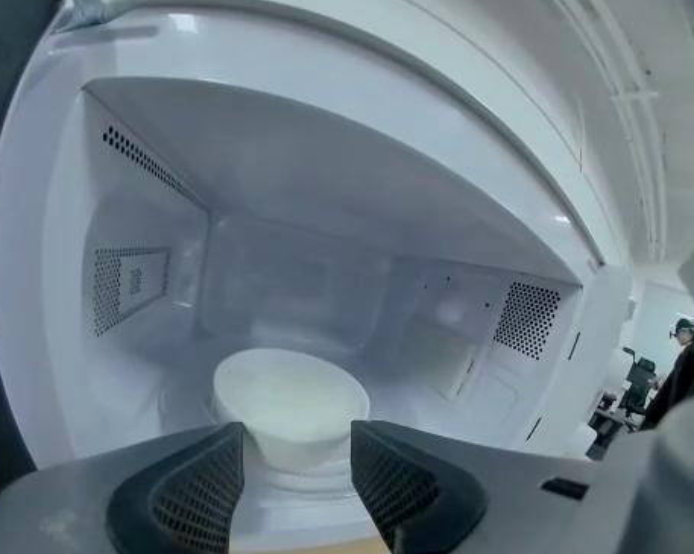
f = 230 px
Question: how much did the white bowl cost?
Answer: i can't tell the bowl's price from a photo.

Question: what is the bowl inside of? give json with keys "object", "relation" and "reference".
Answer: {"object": "bowl", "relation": "in", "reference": "microwave"}

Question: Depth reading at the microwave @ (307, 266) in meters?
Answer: Estimated at 0.312 m.

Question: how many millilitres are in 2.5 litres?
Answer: 2500 millilitres

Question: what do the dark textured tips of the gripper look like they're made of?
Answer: they look like they're made of rubber or a soft plastic.

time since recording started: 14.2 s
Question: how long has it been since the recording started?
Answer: 14.2 seconds

